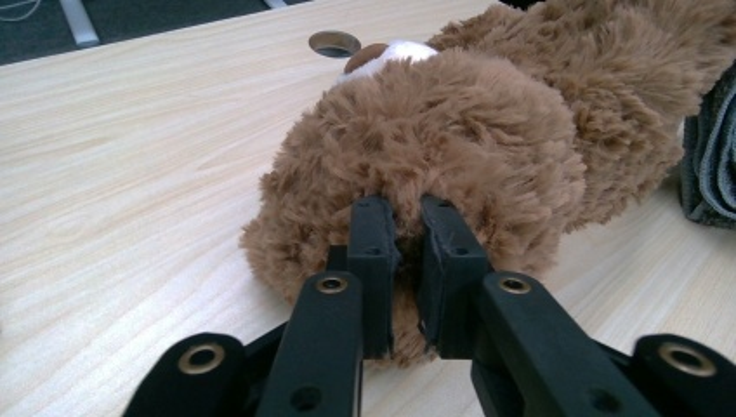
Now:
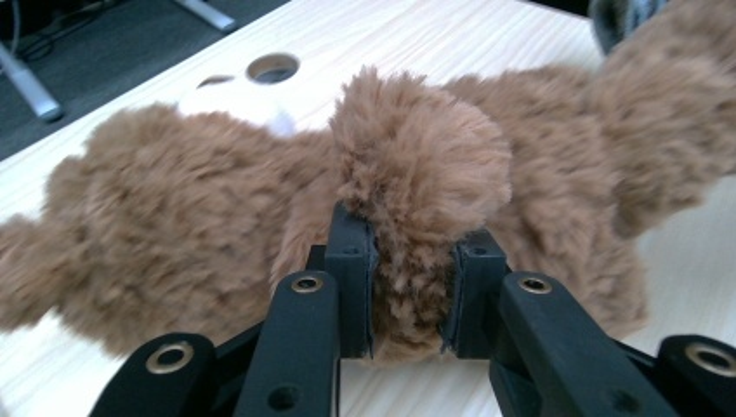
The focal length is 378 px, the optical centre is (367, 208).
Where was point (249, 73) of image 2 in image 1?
[309, 43]
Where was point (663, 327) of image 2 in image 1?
hidden
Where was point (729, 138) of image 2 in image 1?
out of view
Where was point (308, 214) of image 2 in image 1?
[375, 159]
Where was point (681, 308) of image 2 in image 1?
hidden
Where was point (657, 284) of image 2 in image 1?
hidden
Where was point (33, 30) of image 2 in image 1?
out of view
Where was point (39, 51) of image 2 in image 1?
out of view
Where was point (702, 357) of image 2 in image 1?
on the gripper
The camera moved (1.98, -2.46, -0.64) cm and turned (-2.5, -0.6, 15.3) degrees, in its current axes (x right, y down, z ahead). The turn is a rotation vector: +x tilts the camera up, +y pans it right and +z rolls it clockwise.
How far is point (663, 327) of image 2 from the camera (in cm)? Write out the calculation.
In image 1: hidden, so can't triangulate
Depth ≈ 20.0 cm
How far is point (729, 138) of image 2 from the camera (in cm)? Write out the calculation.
In image 1: out of view, so can't triangulate
Depth ≈ 11.7 cm
